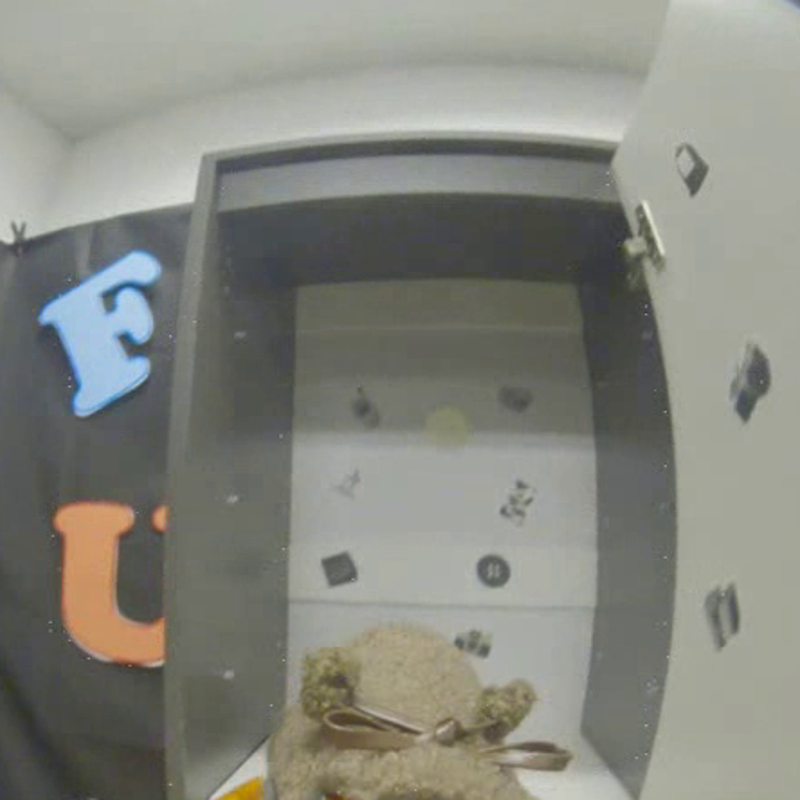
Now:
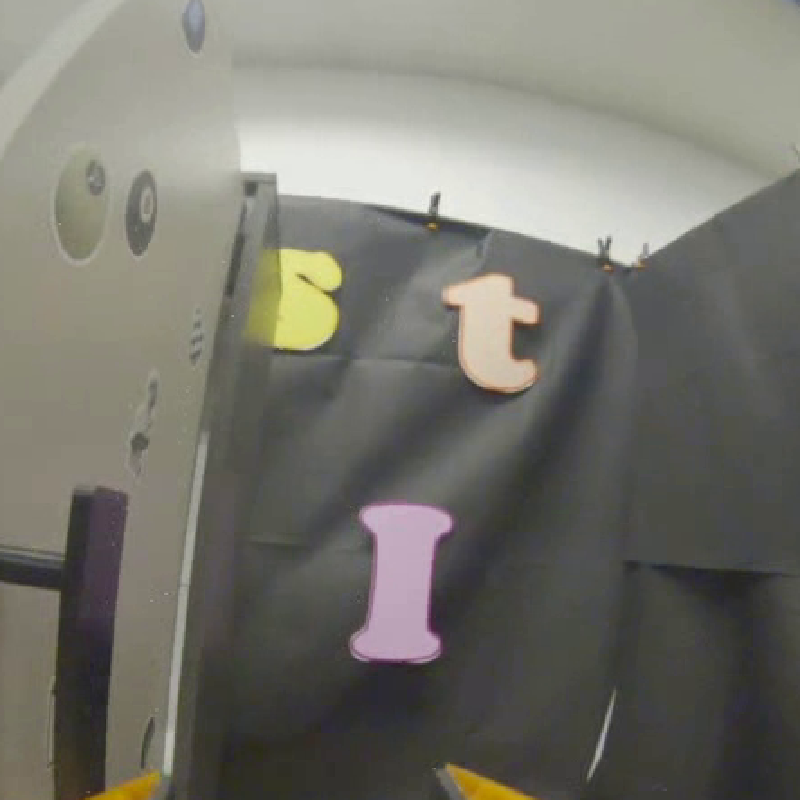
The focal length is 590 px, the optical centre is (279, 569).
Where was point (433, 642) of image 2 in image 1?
hidden
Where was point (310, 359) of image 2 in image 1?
hidden
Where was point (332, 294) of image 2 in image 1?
hidden
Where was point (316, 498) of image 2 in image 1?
hidden
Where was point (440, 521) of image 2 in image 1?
hidden
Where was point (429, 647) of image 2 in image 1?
hidden
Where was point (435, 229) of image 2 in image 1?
hidden
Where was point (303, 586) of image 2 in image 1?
hidden
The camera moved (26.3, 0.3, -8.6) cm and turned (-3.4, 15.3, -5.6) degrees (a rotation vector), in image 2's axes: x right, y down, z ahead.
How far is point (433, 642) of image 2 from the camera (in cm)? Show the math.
Same point in image 1: hidden, so can't triangulate
Estimated depth ≈ 93.5 cm
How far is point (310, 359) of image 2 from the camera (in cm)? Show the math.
Same point in image 1: hidden, so can't triangulate
Estimated depth ≈ 91.0 cm
